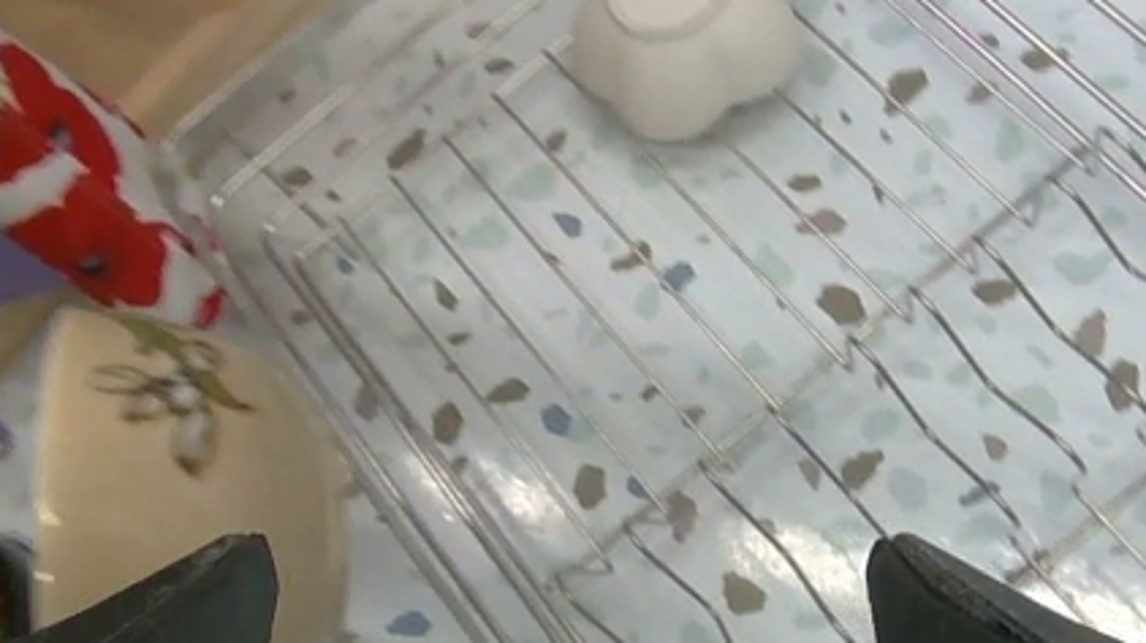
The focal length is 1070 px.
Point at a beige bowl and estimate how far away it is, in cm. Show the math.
Pixel: (177, 438)
Opposite edges: (36, 503), (345, 523)
Span in the image = √((345 - 36)² + (523 - 503)²) = 310 px
Real span ≈ 7.1 cm
Depth = focal length · real span / span in the image = 1070 · 7.1 / 310 = 24.5 cm
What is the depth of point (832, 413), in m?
0.44
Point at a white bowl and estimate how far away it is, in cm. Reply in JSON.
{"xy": [691, 31], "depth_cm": 42.2}
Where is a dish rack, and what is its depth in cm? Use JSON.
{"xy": [978, 294], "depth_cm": 43.6}
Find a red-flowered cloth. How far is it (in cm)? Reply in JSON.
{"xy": [25, 145], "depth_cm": 32.5}
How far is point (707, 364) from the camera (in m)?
0.45
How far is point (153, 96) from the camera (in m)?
0.48
